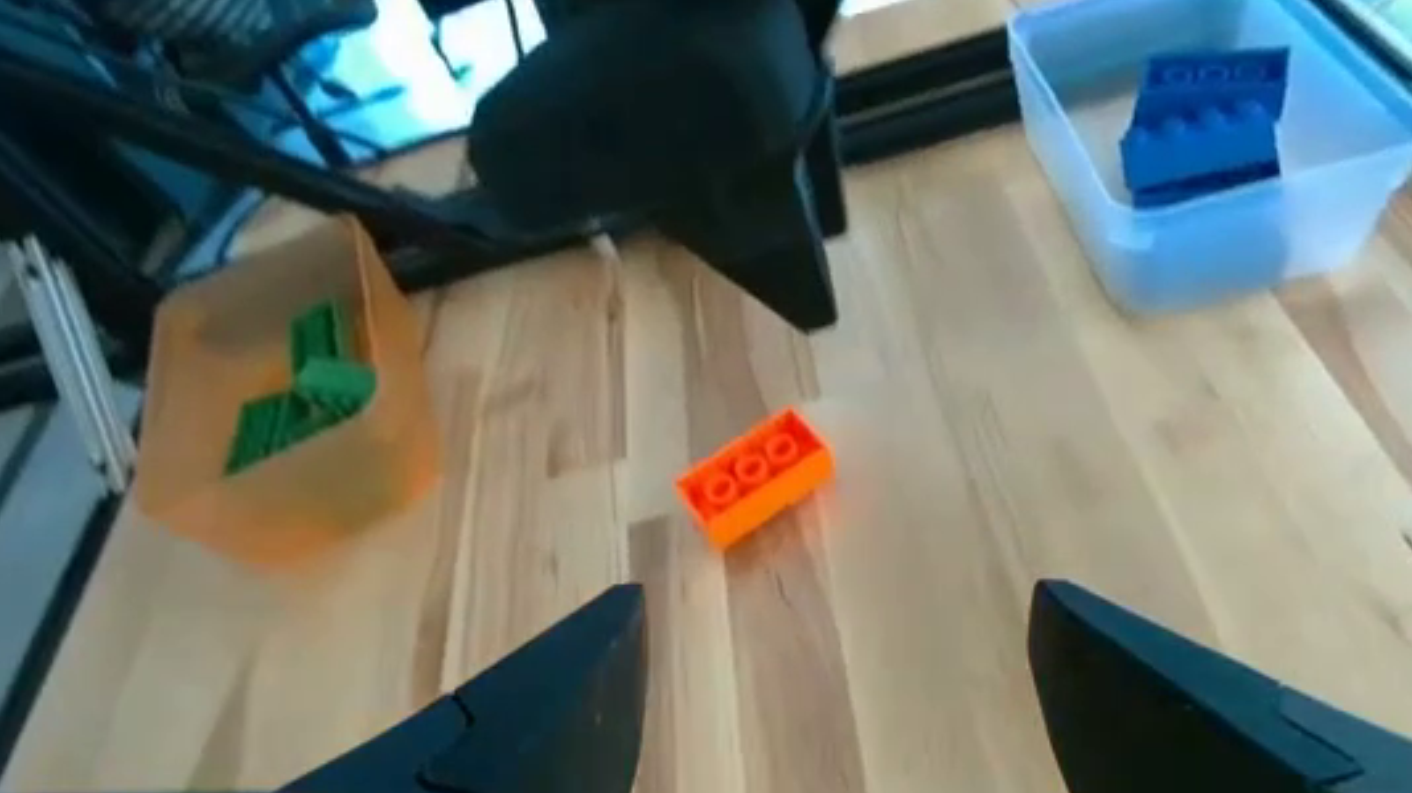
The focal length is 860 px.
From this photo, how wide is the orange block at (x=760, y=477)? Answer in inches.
roughly 1.5 in
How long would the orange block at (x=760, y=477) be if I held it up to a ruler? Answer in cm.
roughly 6.5 cm
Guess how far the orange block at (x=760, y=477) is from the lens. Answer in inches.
roughly 14.6 in
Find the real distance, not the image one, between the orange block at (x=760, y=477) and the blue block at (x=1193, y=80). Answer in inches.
roughly 11.6 in
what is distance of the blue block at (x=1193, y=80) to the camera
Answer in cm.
roughly 42.0 cm
